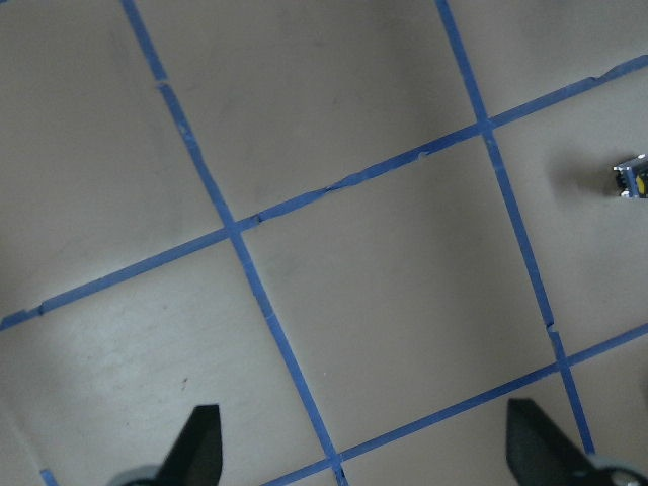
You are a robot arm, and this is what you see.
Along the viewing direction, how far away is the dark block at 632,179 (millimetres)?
The camera is 410 mm from the dark block at 632,179.
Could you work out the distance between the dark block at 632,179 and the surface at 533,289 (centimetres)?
approx 12.7 cm
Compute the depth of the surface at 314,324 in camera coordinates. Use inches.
I'd estimate 16.9 in.
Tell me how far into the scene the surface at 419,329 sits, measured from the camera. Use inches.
The depth is 17.3 in.
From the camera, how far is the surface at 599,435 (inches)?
18.6 in or so.
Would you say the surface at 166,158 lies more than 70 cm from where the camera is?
No.
